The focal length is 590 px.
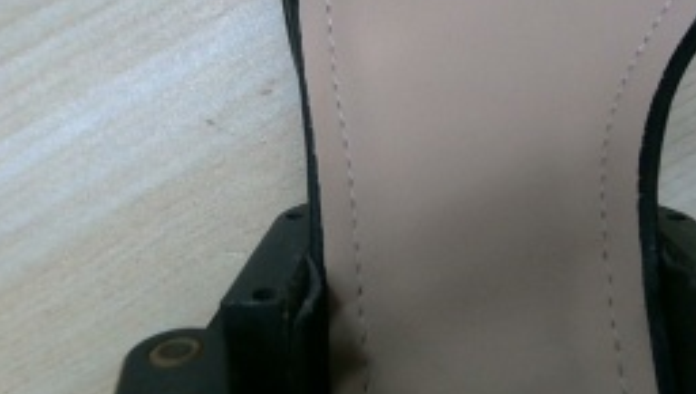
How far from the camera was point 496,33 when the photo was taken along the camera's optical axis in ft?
0.240

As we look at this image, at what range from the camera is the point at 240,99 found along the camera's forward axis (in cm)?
11.2

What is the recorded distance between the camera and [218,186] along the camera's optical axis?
115 mm

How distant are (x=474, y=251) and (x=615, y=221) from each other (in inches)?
0.72

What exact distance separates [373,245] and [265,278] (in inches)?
0.55

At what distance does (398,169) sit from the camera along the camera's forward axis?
0.074 metres

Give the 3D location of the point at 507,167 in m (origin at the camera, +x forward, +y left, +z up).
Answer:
(0.072, -0.020, 0.004)

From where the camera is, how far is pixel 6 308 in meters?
0.123

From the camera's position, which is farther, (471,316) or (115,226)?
(115,226)

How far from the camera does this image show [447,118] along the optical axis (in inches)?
2.89

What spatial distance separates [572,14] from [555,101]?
1.1 centimetres

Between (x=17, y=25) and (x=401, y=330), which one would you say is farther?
(x=17, y=25)

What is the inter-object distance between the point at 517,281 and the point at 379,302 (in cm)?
1.8

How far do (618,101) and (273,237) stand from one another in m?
0.051

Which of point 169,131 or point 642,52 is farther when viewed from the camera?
point 169,131

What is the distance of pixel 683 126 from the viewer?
103mm

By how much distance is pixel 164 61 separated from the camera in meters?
0.113

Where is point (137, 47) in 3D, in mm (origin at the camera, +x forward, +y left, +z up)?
(113, 38, 27)

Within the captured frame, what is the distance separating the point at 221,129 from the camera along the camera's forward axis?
113mm

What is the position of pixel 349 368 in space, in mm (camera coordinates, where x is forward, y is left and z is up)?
(75, 0, -22)

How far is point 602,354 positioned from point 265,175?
69 mm
